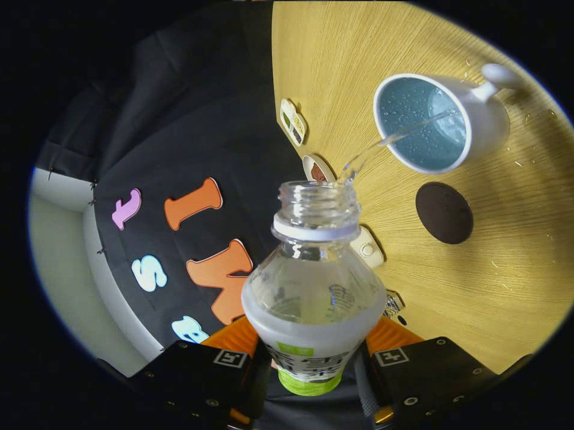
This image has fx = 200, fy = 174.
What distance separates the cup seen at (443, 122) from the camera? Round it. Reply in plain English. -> The cup seen at (443, 122) is at a depth of 13 cm.
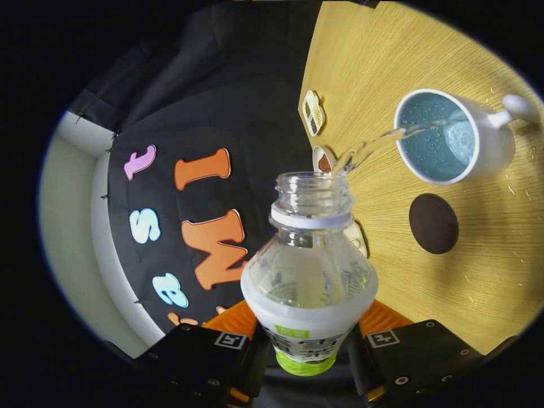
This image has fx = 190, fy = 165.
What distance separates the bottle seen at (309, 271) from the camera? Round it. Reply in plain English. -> The bottle seen at (309, 271) is at a depth of 7 cm.
